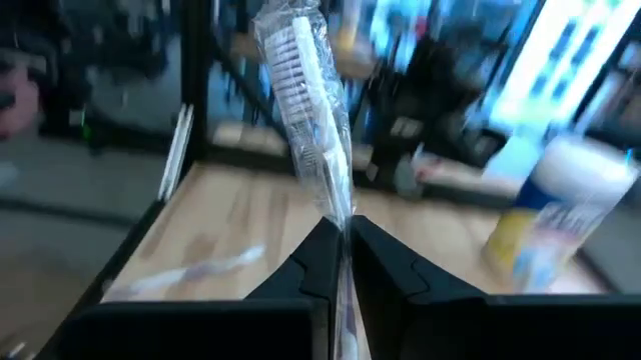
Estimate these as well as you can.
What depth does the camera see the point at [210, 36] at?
The camera is separated from the point at [210, 36] by 0.498 m.
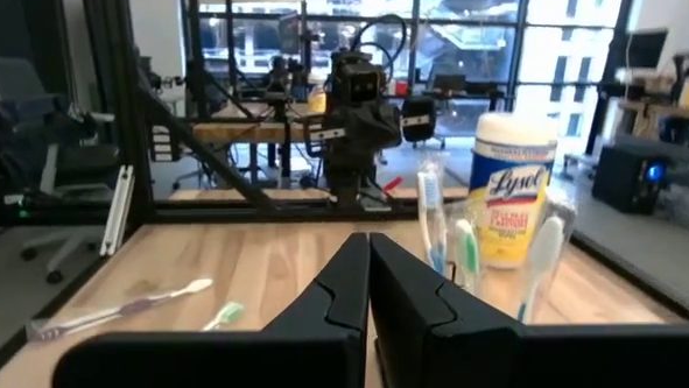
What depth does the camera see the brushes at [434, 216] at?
The camera is separated from the brushes at [434, 216] by 0.310 m.
